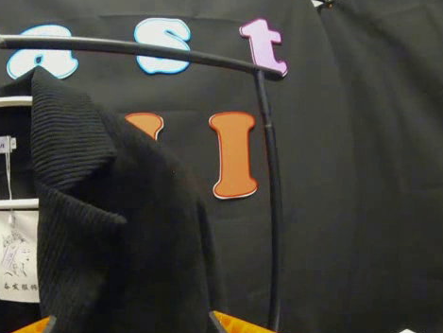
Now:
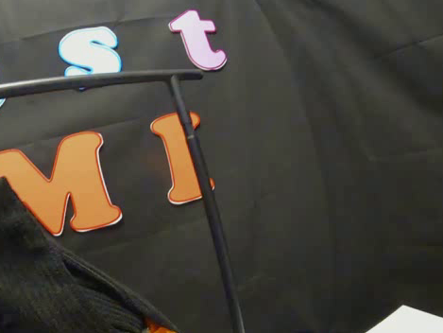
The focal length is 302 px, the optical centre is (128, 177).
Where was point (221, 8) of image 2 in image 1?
[288, 21]
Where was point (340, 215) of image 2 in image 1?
[364, 236]
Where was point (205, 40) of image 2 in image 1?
[270, 49]
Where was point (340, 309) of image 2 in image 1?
[344, 328]
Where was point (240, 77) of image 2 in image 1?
[296, 90]
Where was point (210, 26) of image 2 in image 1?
[276, 37]
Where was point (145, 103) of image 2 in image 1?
[209, 98]
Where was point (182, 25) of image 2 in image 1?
[251, 31]
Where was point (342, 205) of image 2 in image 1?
[367, 227]
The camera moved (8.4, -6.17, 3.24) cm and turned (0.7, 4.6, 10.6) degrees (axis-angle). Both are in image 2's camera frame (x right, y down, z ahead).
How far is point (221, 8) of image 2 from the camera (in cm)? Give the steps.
Same point in image 1: (288, 21)
Lens distortion: too large to triangulate
Depth ≈ 120.8 cm
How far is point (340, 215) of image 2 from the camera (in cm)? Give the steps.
Same point in image 1: (364, 236)
Lens distortion: too large to triangulate
Depth ≈ 102.5 cm
